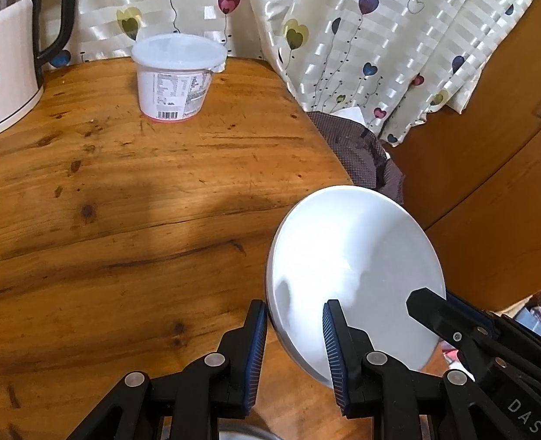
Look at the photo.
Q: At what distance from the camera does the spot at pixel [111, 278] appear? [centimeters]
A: Depth: 18.9 cm.
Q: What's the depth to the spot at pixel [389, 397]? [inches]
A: 2.2 in from the camera.
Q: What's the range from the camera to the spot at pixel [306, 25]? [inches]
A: That's 18.6 in.
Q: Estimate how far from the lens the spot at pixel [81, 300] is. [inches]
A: Roughly 6.7 in from the viewpoint.
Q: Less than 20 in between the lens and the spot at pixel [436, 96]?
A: Nope
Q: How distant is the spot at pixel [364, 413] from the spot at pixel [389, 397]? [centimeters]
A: Close to 1.2 cm.
